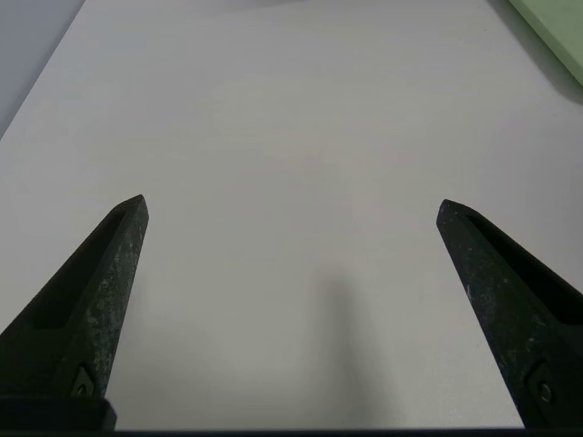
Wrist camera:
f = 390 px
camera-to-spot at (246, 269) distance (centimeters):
21
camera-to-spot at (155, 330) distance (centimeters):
19
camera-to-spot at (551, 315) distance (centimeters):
8
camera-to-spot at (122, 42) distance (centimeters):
39
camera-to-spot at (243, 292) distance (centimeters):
20
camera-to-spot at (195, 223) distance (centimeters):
23
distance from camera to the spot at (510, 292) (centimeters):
9
